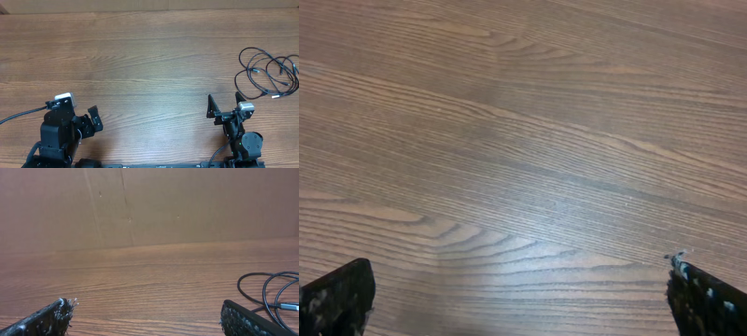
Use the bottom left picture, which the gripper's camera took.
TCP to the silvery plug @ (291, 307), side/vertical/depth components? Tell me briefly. About 25.1 cm right, 12.9 cm down and 13.0 cm forward.
